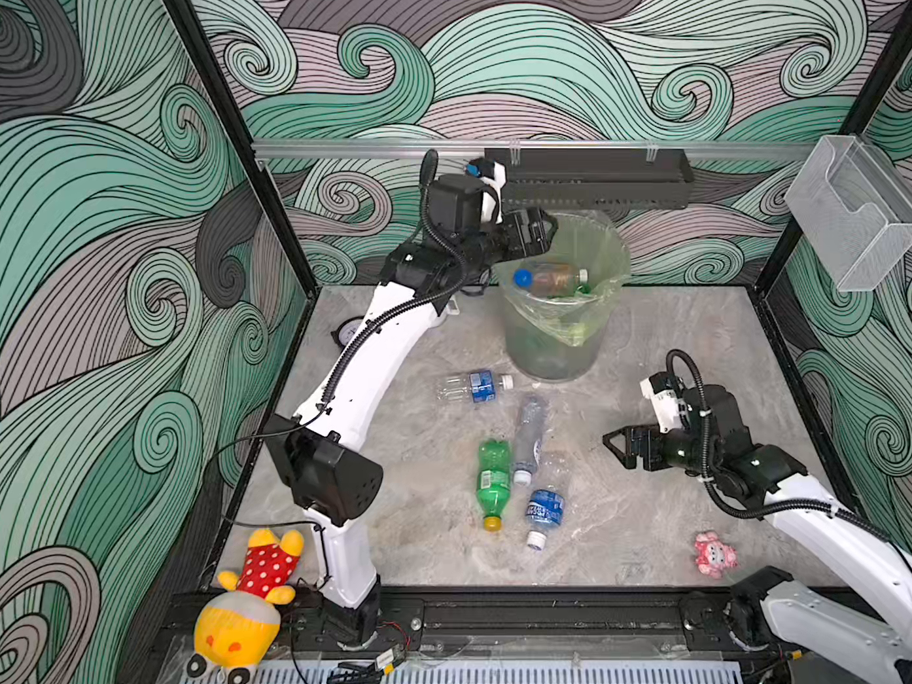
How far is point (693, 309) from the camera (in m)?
1.188
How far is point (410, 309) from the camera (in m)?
0.512
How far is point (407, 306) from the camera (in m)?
0.513
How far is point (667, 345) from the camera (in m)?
1.112
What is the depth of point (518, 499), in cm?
88.2
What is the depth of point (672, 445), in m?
0.705
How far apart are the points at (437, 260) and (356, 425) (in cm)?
19.9
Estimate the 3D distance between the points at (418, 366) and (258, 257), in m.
0.420
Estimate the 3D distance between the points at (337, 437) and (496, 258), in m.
0.320
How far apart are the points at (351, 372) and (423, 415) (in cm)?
53.3
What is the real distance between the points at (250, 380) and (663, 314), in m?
0.956
